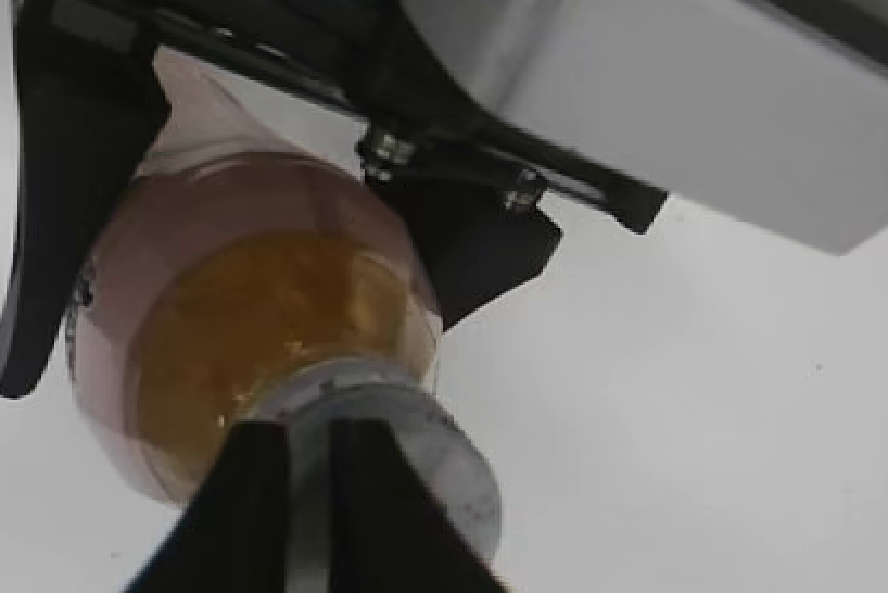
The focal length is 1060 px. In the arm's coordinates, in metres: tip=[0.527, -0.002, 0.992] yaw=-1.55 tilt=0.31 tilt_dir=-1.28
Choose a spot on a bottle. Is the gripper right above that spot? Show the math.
Bottle: at (259, 287)
Spot straight below the gripper: (256, 416)
Gap right in the image ≈ 0.003 m
Gap up in the image ≈ 0.014 m
Image right, in the arm's axes = (cos(yaw), sin(yaw)) = (cos(-1.55), sin(-1.55)) = (0.021, -1.000)
Image up, in the arm's axes = (-sin(yaw), cos(yaw)) = (1.000, 0.021)
Move = gap right · image right + gap up · image up = 0.003 · (0.021, -1.000) + 0.014 · (1.000, 0.021) = (0.014, -0.003) m
New position = tip + move = (0.527, -0.002) + (0.014, -0.003) = (0.541, -0.005) m
Length of the move = √(0.014² + (-0.003)²) = 0.014 m
Lined up (within 0.02 m)? 0.014 < 0.02, so yes
